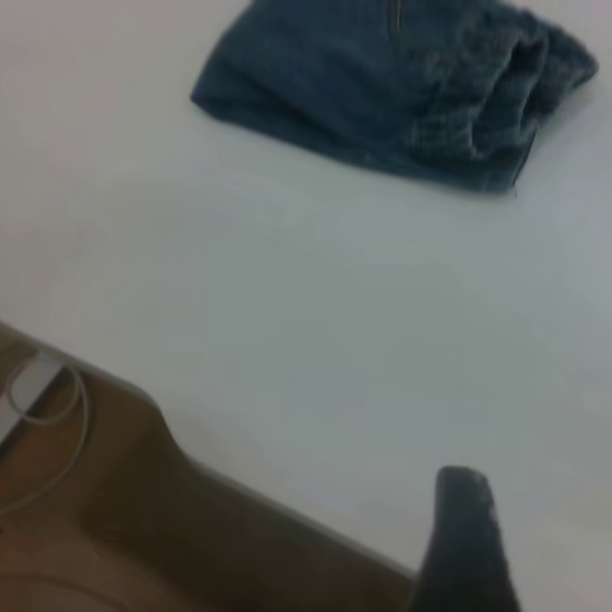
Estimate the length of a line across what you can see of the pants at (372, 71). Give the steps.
Physical span ≈ 26.9 cm
Edge pixels: (220, 39), (554, 110)
Apparent span = √((554 − 220)² + (110 − 39)²) = 341 px
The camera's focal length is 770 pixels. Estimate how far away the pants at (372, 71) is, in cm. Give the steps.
Depth = focal length × physical span / apparent span = 770 × 26.9 / 341 = 60.7 cm
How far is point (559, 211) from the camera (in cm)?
55.3
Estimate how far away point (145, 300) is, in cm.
52.5
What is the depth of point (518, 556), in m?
0.426
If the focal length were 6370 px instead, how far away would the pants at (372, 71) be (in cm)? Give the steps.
Depth = focal length × physical span / apparent span = 6370 × 26.9 / 341 = 502.5 cm
